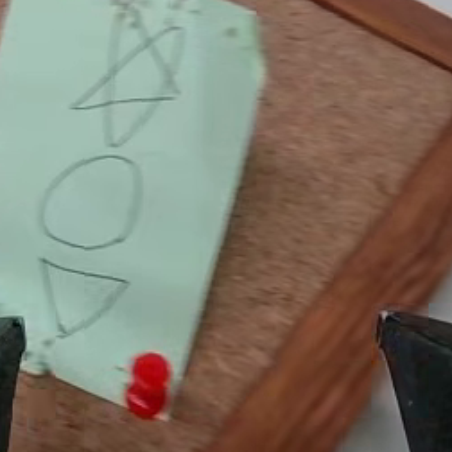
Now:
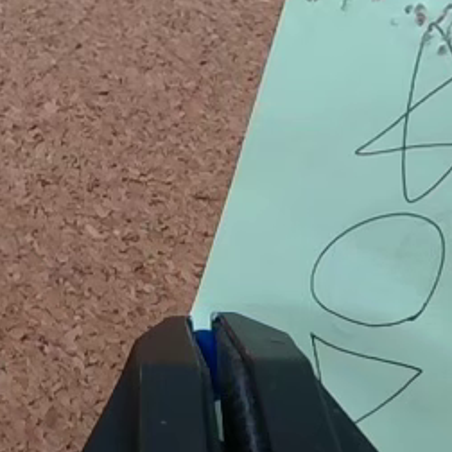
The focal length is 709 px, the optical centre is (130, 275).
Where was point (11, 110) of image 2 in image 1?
out of view
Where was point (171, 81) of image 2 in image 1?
out of view
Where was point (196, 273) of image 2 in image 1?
out of view
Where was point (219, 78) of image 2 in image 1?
out of view
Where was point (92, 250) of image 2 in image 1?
out of view
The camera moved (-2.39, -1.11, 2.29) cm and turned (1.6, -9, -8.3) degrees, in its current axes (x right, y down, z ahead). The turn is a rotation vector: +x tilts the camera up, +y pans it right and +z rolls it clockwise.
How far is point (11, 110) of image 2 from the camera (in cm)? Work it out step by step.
Same point in image 1: out of view, so can't triangulate
Depth by eye ≈ 14.2 cm
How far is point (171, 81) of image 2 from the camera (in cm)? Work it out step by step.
Same point in image 1: out of view, so can't triangulate
Depth by eye ≈ 14.8 cm
